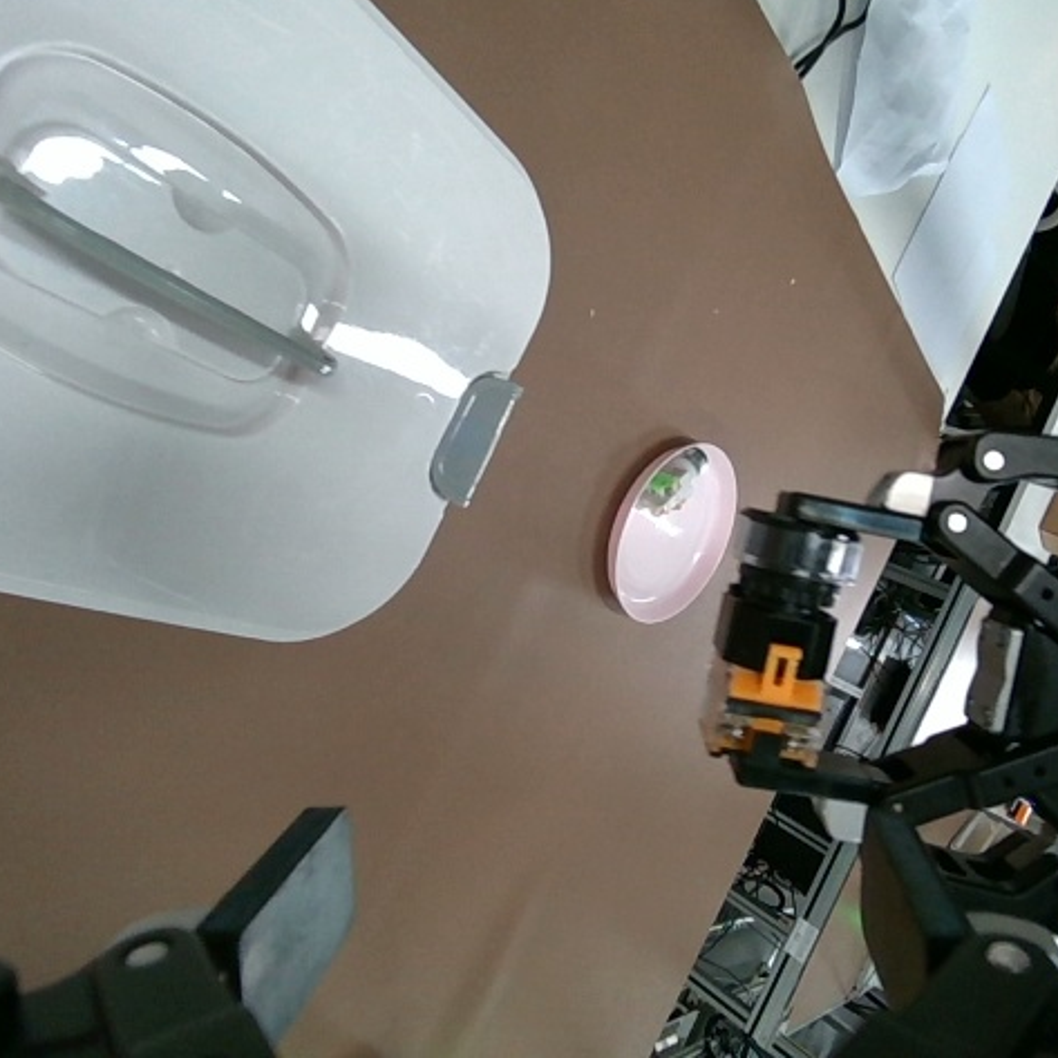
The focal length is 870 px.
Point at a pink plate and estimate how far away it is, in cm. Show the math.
Pixel: (676, 533)
Opposite edges: (641, 623), (700, 444)
Size in pixels = √((700 − 641)² + (623 − 444)²) = 188 px
Real size ≈ 18.0 cm
Distance = focal length × real size ÷ size in pixels = 870 × 18.0 ÷ 188 = 83.3 cm
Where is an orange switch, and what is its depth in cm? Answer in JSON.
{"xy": [775, 687], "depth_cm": 23.5}
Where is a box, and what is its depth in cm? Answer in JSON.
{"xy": [206, 298], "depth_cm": 28.3}
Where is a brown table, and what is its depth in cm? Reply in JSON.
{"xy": [497, 835], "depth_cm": 80.2}
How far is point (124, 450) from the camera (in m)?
0.29
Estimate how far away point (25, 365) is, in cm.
25.9
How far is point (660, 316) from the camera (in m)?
0.72
